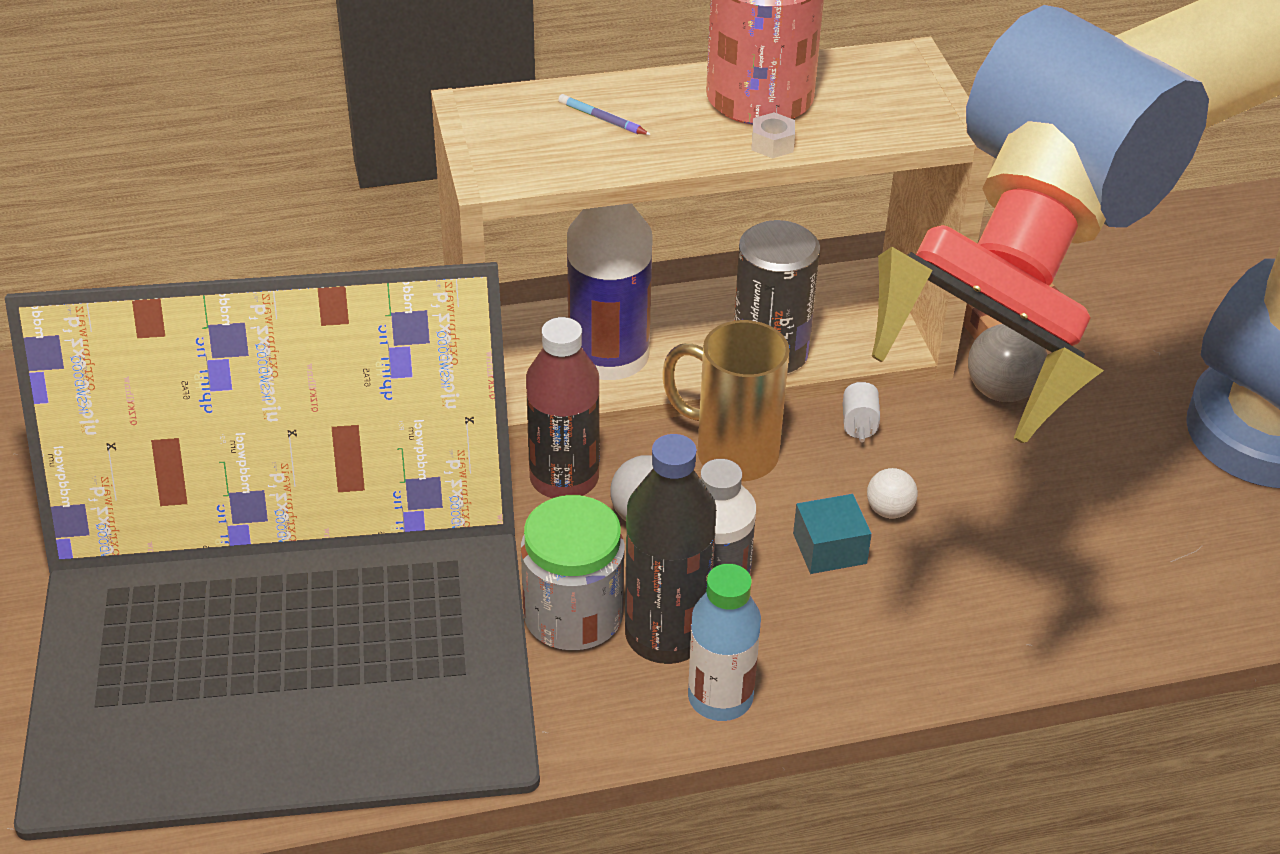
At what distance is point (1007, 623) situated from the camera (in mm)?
1379

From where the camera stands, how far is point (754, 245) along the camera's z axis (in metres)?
1.482

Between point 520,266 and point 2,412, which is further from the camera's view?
point 520,266

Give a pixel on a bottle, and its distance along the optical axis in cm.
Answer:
(724, 646), 125.1 cm

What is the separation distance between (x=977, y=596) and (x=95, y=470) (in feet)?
2.211

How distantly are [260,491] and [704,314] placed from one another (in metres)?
0.437

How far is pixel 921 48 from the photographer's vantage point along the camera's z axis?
150.0cm

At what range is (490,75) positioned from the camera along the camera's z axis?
3.076 m

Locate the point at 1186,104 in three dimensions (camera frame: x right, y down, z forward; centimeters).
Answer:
(33.3, -19.6, 110.9)

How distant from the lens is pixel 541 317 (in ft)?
5.252

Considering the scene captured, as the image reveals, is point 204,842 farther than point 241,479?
No

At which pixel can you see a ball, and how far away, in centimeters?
[1005, 364], 151.0 centimeters

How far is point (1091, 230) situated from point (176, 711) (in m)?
0.708

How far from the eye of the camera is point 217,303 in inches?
52.32

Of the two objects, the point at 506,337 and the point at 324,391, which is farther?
the point at 506,337

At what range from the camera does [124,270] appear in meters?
3.005

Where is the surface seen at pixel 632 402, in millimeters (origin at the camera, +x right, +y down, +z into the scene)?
(-6, -20, 1524)

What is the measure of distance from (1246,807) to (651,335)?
1.162m

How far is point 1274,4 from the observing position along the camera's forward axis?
1.153 metres
